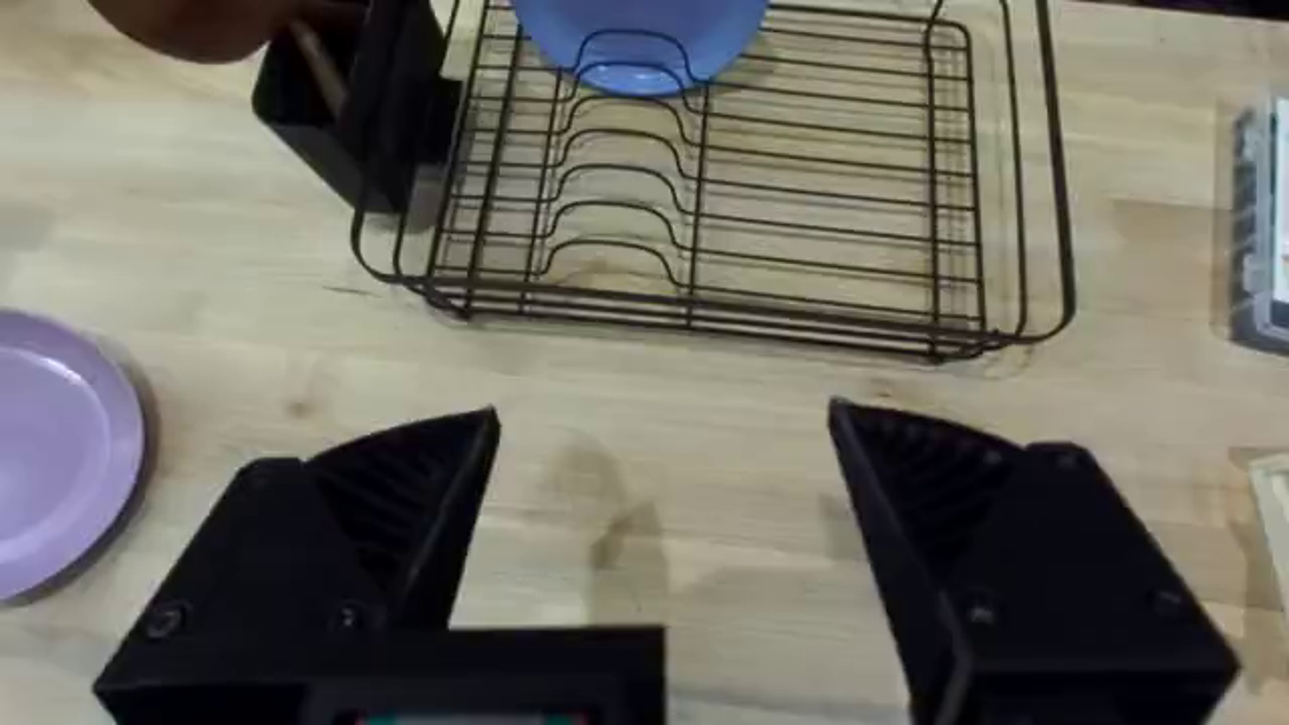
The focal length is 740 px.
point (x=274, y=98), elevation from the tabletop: 11.6 cm.
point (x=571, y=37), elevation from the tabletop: 3.7 cm.
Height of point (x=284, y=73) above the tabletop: 11.6 cm.
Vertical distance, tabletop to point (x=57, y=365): 1.9 cm.
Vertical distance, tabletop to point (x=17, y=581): 1.7 cm.
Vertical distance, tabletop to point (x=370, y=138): 9.9 cm.
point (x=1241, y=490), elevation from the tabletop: 0.0 cm.
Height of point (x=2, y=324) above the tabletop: 3.3 cm.
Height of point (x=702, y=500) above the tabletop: 0.0 cm.
